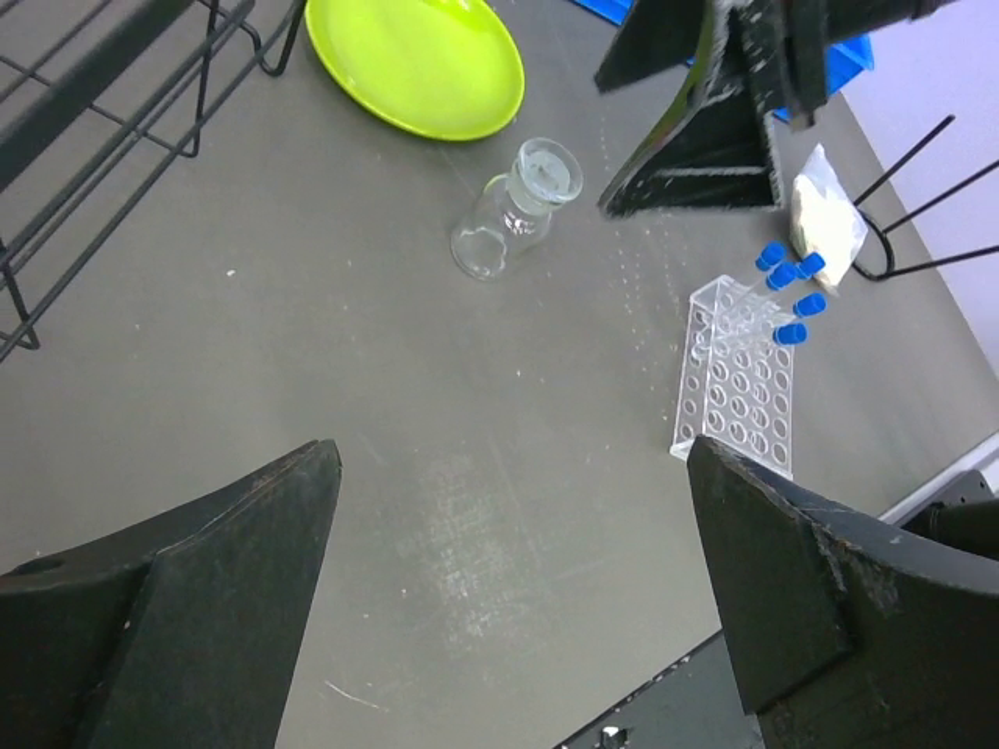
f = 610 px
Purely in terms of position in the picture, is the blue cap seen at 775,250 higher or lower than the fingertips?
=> higher
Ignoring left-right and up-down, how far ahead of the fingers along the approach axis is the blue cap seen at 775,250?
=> 0.228m
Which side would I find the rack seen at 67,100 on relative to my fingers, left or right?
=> left
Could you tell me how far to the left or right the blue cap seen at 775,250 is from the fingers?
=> right: 0.166m
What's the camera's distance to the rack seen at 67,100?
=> 0.163m
